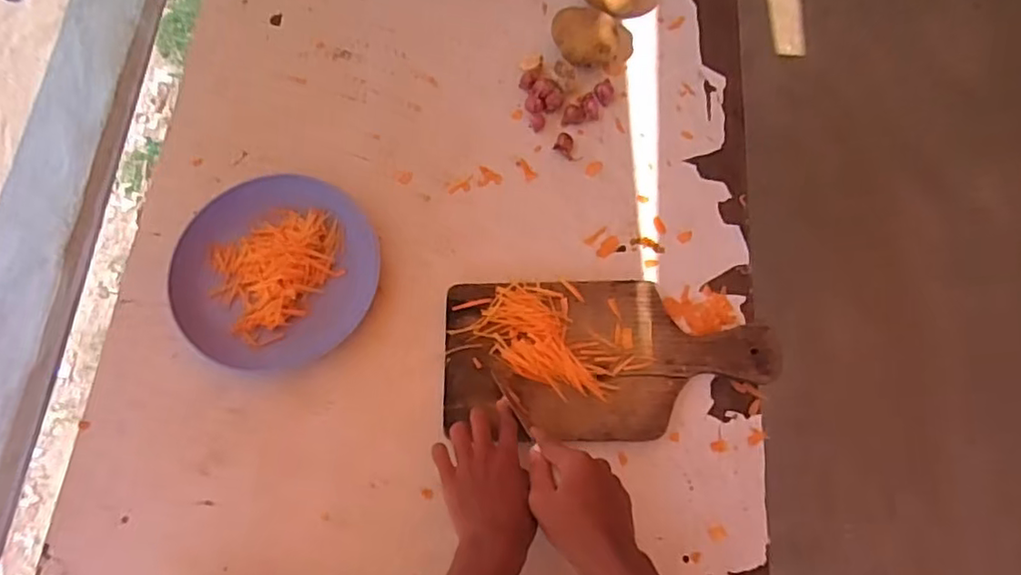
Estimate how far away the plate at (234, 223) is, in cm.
69.5
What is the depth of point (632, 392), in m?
0.653
